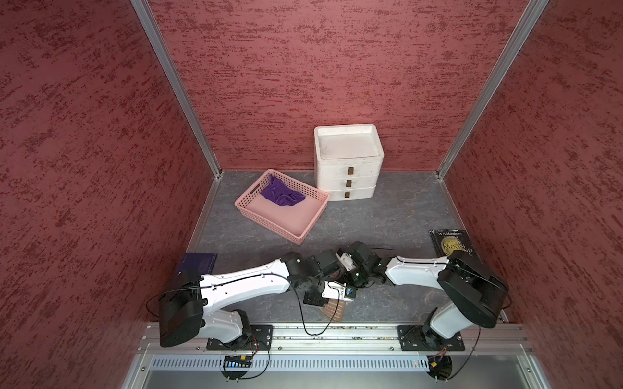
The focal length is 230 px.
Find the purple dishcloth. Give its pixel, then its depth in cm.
(277, 192), 110.0 cm
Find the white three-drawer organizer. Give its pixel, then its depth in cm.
(347, 173), 97.8 cm
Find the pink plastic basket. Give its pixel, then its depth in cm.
(294, 222), 103.9 cm
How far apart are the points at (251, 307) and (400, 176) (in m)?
0.910
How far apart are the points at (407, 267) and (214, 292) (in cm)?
44.2
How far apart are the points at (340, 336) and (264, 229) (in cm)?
50.2
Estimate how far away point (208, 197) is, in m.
1.187
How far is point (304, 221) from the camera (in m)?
1.044
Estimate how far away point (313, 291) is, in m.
0.638
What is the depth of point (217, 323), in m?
0.534
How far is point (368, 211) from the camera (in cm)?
108.2
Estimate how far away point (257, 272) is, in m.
0.497
